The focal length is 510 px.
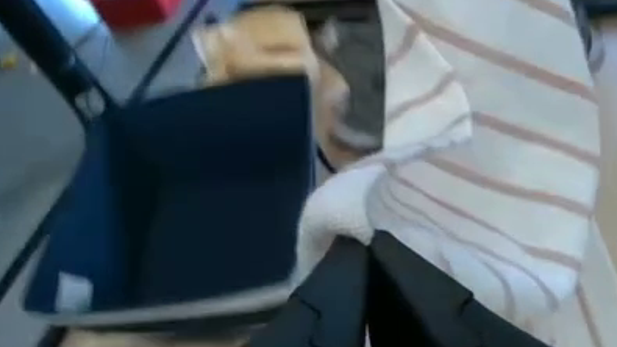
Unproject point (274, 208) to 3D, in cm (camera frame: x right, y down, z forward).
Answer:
(-4.3, 4.4, 63.5)

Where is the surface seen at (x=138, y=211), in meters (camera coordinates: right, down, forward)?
(-0.222, 0.050, 0.655)

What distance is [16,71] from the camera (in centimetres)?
281.6

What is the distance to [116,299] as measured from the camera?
1.915 feet

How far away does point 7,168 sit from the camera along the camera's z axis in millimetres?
2262

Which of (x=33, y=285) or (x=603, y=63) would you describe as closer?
(x=33, y=285)

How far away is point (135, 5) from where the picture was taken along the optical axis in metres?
2.741

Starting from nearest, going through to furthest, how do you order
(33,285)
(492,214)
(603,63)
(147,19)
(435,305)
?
(435,305)
(492,214)
(33,285)
(603,63)
(147,19)

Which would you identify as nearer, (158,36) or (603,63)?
(603,63)

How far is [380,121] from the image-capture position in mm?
684

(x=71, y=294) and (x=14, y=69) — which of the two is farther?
(x=14, y=69)

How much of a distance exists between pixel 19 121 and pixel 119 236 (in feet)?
7.366

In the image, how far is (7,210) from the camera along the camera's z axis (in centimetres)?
207.9

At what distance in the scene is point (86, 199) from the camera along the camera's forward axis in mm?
579

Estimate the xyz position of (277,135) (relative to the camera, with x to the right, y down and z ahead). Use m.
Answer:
(-0.039, -0.048, 0.638)

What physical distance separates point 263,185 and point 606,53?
0.477 m

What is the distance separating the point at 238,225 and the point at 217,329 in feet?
0.528

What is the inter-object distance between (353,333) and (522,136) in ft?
0.408

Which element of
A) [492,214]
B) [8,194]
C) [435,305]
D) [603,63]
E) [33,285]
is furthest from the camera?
[8,194]

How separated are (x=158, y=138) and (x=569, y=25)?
583 millimetres

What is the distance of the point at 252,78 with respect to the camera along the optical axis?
1.979 feet

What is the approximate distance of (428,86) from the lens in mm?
167

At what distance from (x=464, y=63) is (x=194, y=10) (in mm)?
2778
